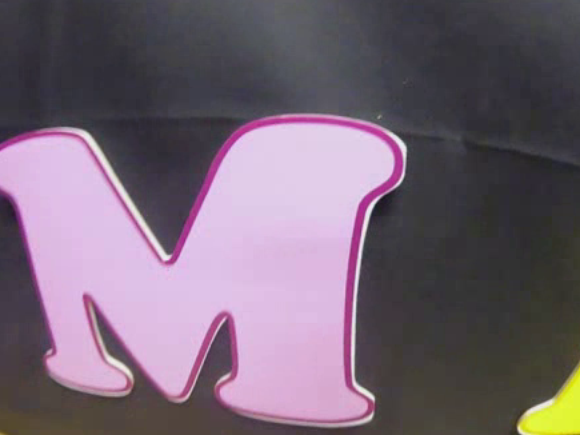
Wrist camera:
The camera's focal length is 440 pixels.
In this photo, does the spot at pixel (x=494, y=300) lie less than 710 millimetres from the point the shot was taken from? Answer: yep
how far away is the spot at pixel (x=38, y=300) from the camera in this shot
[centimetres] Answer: 35.9 centimetres
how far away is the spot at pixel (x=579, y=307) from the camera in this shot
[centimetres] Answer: 27.4 centimetres
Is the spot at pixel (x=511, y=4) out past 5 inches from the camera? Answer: yep
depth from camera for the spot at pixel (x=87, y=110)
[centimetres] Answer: 29.6 centimetres
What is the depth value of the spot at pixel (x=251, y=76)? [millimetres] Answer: 273 millimetres
